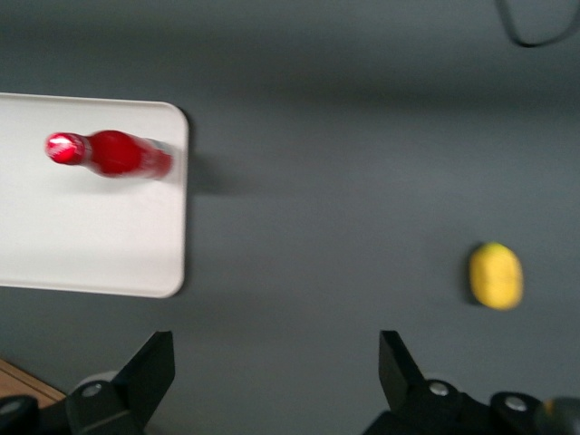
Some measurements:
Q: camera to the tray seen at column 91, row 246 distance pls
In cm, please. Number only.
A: 48.4
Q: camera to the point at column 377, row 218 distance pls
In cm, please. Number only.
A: 47.6
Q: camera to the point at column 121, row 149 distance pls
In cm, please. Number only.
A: 34.1
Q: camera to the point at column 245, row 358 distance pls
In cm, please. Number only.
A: 50.0
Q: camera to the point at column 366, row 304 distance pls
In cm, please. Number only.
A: 48.9
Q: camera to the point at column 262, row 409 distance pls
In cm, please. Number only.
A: 50.7
